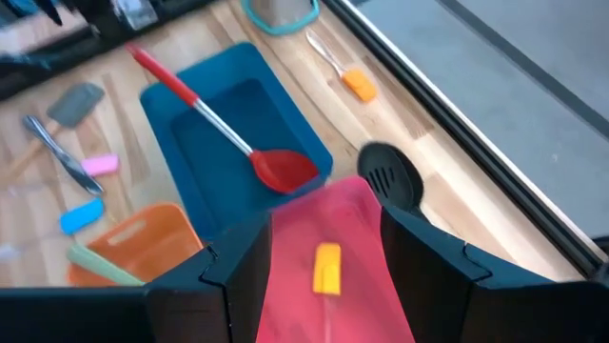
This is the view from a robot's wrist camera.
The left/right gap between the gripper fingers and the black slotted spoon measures 105 mm to the right.
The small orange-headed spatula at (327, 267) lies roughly 294 mm from the fingertips.
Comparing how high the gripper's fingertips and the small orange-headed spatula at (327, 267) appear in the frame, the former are higher.
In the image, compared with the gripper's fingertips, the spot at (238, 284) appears lower.
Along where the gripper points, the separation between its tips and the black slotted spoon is 292 mm.
